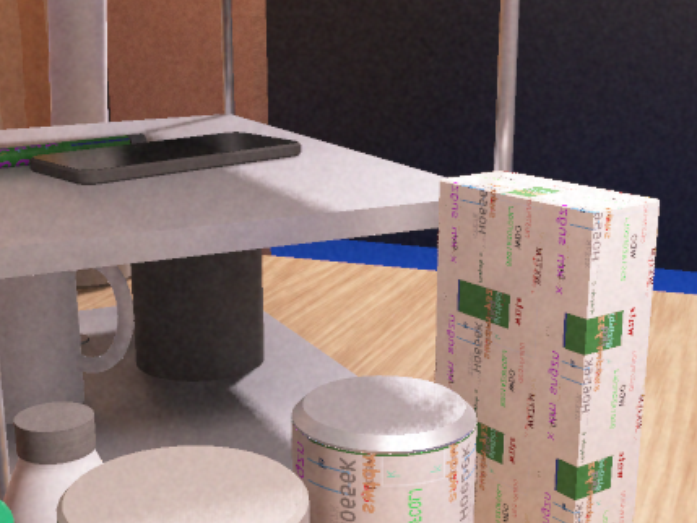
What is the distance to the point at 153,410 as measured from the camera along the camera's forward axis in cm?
67.8

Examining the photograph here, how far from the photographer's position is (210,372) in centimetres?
72.7

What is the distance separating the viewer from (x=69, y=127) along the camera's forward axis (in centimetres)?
83.4

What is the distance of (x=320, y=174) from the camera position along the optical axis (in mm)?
622

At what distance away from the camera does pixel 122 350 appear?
2.205 ft

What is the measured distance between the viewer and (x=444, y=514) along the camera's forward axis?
1.249 feet

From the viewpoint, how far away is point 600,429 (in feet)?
1.52
